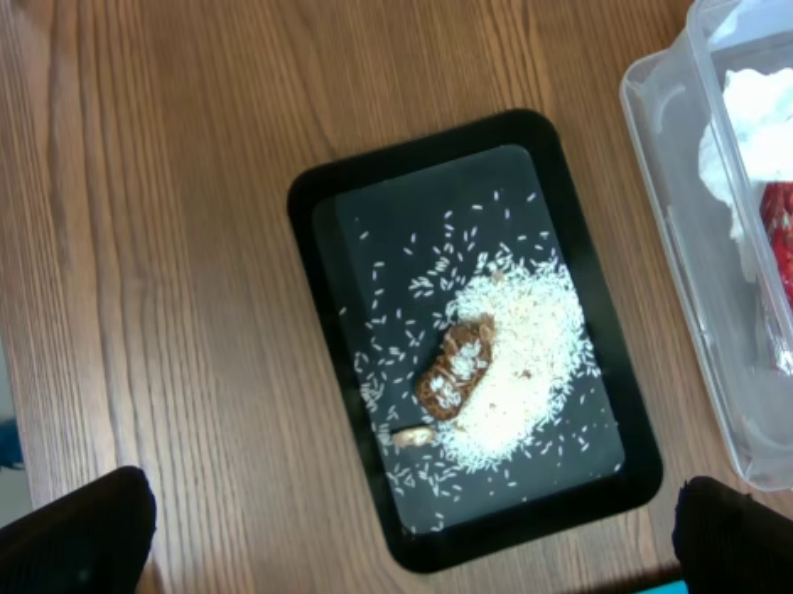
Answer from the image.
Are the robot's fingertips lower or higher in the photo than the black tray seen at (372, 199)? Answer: lower
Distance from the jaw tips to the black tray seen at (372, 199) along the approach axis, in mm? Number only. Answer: 319
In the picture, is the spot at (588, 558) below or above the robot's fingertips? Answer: below
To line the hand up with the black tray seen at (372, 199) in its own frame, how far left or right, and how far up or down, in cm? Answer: left 3, down 3
